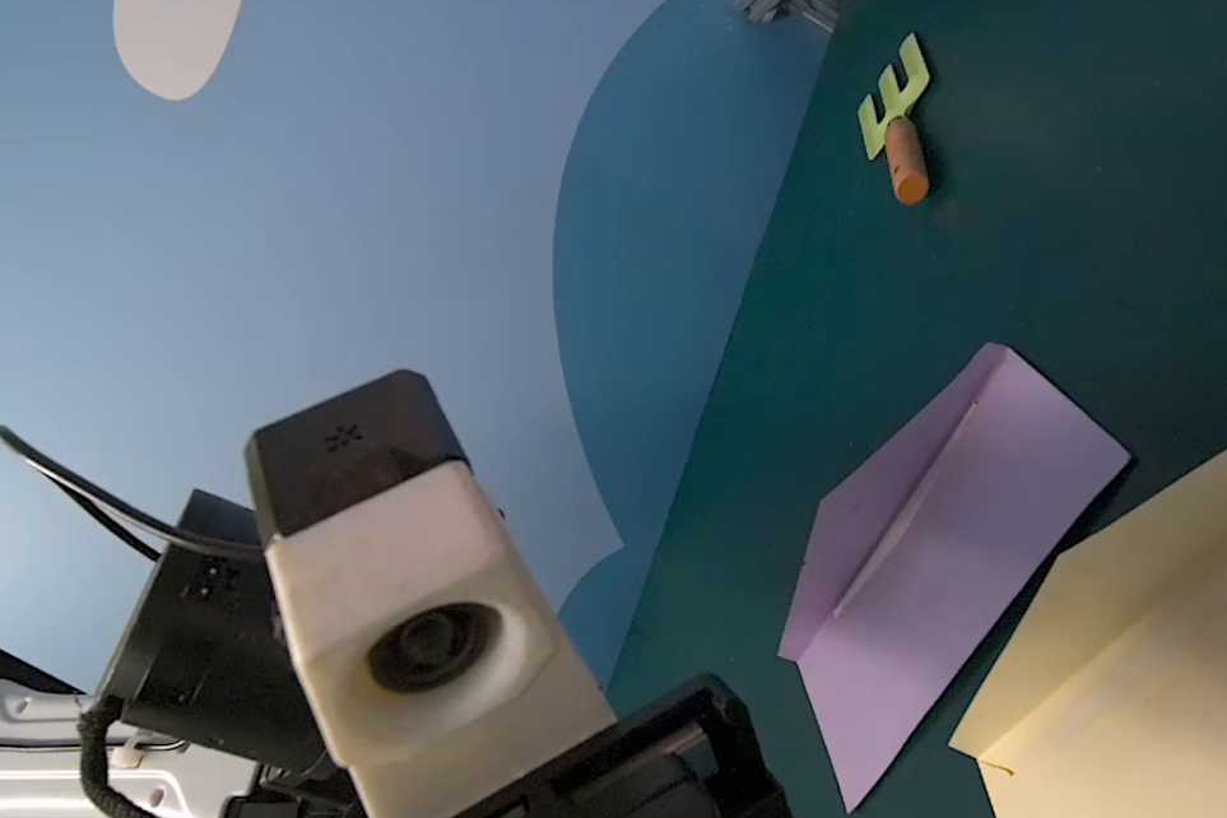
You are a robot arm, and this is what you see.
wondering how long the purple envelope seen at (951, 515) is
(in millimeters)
About 211 mm.
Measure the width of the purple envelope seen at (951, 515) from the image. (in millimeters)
Just about 110 mm.
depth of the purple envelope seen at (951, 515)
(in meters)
Close to 0.452 m.
